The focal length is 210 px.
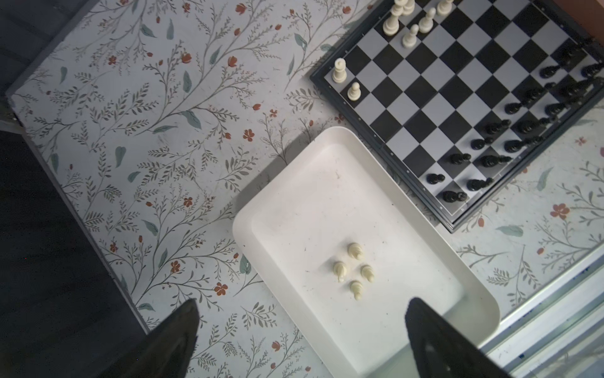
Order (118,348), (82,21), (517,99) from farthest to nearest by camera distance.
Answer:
(82,21), (118,348), (517,99)

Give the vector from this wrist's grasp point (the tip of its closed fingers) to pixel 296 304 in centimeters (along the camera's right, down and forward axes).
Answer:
(-0.6, 8.7, 17.9)

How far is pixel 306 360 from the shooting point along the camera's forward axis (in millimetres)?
282

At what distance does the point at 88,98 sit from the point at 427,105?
50.2cm

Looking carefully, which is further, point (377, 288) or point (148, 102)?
point (148, 102)

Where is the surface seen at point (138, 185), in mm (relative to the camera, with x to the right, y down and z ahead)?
(-250, -6, 323)

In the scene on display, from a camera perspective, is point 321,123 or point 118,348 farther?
point 118,348

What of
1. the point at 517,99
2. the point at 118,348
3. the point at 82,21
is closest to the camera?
the point at 517,99

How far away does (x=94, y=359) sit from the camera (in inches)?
11.49

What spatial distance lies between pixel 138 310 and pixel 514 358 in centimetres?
50.3

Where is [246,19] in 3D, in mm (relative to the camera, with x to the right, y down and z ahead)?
(-81, -232, 310)

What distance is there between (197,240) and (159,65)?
0.257 meters

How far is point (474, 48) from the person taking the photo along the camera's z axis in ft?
0.819

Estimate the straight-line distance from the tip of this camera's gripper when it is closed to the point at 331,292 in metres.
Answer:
0.203

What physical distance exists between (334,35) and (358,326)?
1.197 feet

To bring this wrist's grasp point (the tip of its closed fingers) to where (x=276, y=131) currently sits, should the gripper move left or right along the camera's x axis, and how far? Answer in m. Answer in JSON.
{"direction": "left", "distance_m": 0.035}

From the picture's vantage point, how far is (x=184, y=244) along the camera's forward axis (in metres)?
0.311

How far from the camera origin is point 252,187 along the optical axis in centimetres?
30.1

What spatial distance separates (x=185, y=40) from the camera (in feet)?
1.055

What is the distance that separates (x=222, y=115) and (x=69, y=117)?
261mm

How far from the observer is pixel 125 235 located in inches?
12.72

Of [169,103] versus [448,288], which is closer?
[448,288]

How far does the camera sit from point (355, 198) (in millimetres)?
278

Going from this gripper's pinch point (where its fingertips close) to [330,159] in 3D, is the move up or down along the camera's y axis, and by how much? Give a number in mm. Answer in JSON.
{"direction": "up", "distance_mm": 88}

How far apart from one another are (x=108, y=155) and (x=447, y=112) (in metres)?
0.484

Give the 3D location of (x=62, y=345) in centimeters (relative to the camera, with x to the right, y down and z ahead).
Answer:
(-31.4, 19.1, 27.7)

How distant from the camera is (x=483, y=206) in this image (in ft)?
0.858
